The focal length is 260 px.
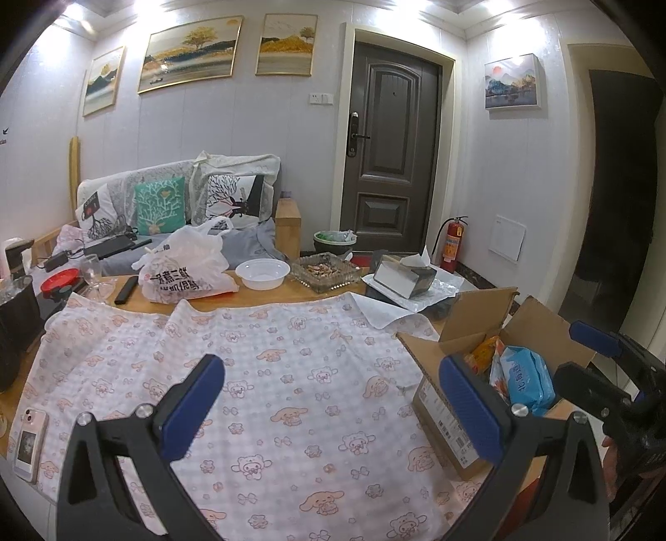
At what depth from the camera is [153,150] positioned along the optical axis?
4.508 ft

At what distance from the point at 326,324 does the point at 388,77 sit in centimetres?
224.4

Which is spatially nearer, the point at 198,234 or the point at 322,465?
the point at 322,465

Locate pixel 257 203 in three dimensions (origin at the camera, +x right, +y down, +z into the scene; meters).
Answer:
(-0.478, -0.505, 1.544)

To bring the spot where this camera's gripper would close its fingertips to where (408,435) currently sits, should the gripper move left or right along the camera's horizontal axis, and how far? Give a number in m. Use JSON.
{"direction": "right", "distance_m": 0.093}

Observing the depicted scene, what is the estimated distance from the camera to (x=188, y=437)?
69 mm

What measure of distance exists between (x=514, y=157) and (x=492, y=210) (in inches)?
18.59

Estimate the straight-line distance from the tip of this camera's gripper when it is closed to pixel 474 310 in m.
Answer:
0.231

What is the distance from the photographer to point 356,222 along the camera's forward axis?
7.236ft

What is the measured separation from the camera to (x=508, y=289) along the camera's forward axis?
11.26 inches

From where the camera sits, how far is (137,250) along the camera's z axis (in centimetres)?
115.6

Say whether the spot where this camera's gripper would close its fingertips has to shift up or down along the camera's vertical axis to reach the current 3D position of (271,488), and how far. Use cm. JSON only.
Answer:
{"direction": "down", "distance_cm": 19.3}

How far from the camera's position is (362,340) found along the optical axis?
1.525 ft

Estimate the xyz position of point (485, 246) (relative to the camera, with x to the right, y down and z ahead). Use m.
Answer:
(1.223, -0.283, 1.762)

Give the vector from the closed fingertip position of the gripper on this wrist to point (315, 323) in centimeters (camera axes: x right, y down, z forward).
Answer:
(-3.1, 4.4, 34.8)

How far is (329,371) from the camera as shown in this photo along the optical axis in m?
0.393

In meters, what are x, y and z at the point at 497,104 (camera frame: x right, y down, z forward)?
(1.253, -1.343, 1.271)

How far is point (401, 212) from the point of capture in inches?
88.40

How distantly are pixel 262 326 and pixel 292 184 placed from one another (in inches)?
58.95

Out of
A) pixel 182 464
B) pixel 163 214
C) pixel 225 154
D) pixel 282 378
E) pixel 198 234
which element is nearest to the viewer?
pixel 182 464

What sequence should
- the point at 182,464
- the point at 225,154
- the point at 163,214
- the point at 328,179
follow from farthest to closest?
the point at 328,179
the point at 225,154
the point at 163,214
the point at 182,464

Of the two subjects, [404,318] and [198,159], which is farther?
[198,159]

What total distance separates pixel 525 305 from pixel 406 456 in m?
0.276

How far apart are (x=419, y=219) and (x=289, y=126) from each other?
1.467m

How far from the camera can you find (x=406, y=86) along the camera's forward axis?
1.705 meters

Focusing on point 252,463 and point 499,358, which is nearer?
point 252,463

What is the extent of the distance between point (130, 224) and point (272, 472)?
1.921 metres
